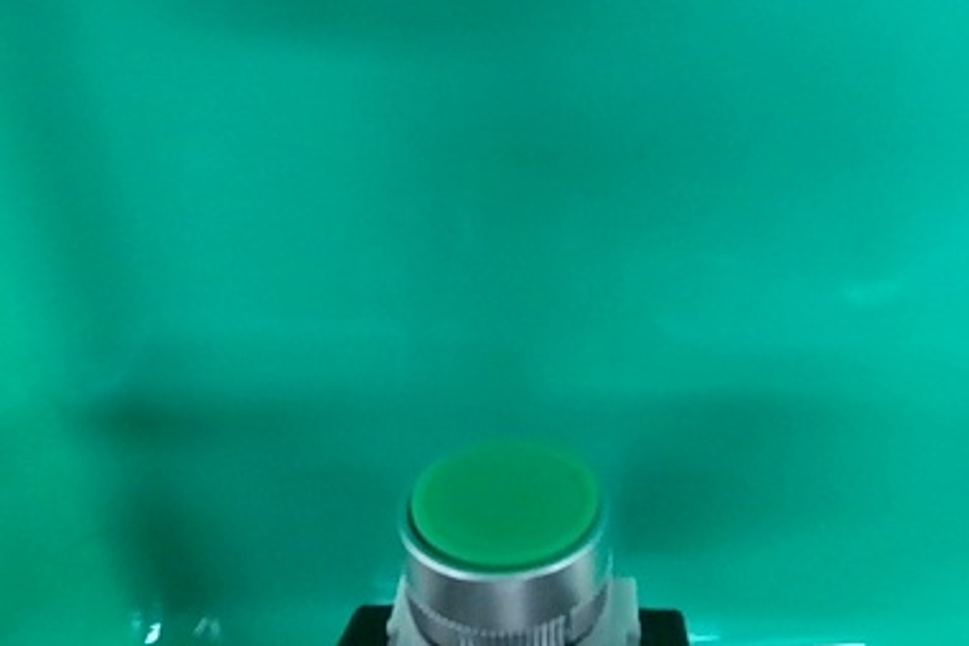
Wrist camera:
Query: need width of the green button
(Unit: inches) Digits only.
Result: 1.0
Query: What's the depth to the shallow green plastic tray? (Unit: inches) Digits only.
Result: 6.1
